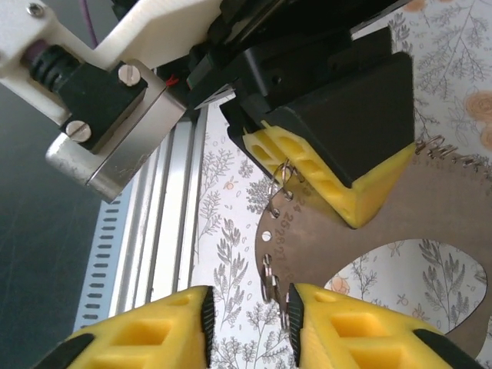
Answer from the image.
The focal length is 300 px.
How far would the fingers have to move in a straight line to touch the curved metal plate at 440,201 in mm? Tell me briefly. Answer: Something like 119 mm.
